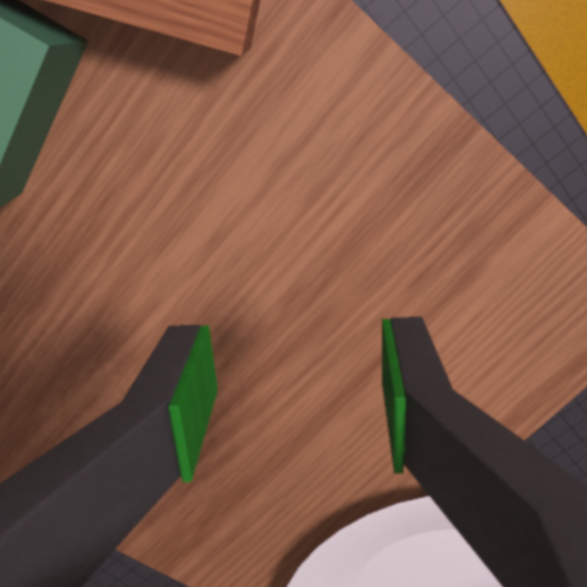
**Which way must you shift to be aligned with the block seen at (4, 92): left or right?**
Left

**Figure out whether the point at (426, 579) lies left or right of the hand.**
Right

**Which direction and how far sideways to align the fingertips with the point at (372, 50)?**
Right 1.0 in

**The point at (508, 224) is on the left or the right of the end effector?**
Right

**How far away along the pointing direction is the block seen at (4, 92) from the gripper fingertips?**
2.8 in

